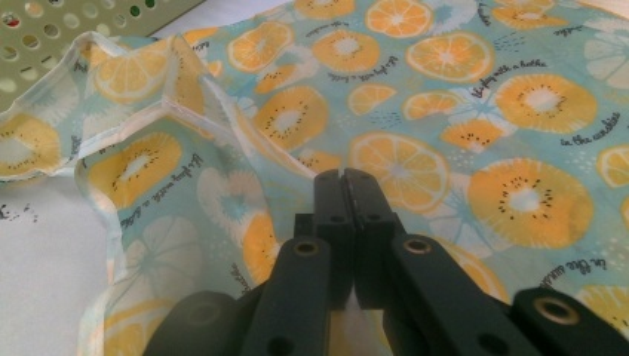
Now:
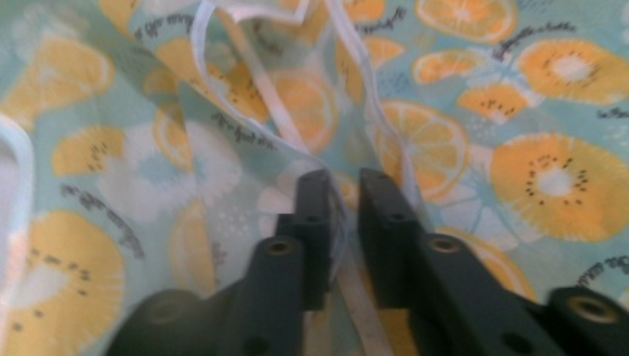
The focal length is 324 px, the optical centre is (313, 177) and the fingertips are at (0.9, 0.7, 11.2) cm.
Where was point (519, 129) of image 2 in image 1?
[495, 156]
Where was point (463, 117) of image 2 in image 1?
[445, 150]
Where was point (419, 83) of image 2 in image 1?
[409, 119]
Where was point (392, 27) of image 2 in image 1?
[385, 73]
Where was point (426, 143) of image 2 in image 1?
[415, 169]
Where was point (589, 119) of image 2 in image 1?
[554, 146]
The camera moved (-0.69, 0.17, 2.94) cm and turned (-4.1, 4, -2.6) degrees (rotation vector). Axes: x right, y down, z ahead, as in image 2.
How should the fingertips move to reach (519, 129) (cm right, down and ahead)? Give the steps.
Same point in image 1: (495, 156)
Lens distortion: small
Corrected for the turn = (495, 156) rotated by (4.1, -4, 2.6) degrees = (469, 141)
Disparity in x = 469 − 519 = -50 px
Pixels from centre = 469 − 313 = 156 px
Depth = (focal length × move right − pixels from centre × move ahead) ÷ disparity = (324 × (-0.69) − 156 × 2.94) ÷ (-50) = (-223.56 − 458.64) ÷ (-50) = -682.2 ÷ (-50) = 13.6 cm
Right of the camera = (x − centre x) × depth ÷ focal length = (519 − 313) × 13.6 ÷ 324 = 8.6 cm
Down from the camera = (y − centre y) × depth ÷ focal length = (129 − 177) × 13.6 ÷ 324 = -2.0 cm
From the fingertips = (right, down, depth) − fingertips = (8.6, -2.0, 13.6) − (0.9, 0.7, 11.2) = (7.7, -2.7, 2.4) cm
Between the fingers? no
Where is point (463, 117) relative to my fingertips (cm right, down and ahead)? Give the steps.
Same point in image 1: (445, 150)
Lens distortion: small
Corrected for the turn = (445, 150) rotated by (4.1, -4, 2.6) degrees = (422, 133)
Disparity in x = 422 − 463 = -41 px
Pixels from centre = 422 − 313 = 109 px
Depth = (focal length × move right − pixels from centre × move ahead) ÷ disparity = (324 × (-0.69) − 109 × 2.94) ÷ (-41) = (-223.56 − 320.46) ÷ (-41) = -544.02 ÷ (-41) = 13.3 cm
Right of the camera = (x − centre x) × depth ÷ focal length = (463 − 313) × 13.3 ÷ 324 = 6.2 cm
Down from the camera = (y − centre y) × depth ÷ focal length = (117 − 177) × 13.3 ÷ 324 = -2.5 cm
From the fingertips = (right, down, depth) − fingertips = (6.2, -2.5, 13.3) − (0.9, 0.7, 11.2) = (5.3, -3.2, 2.1) cm
Between the fingers? no
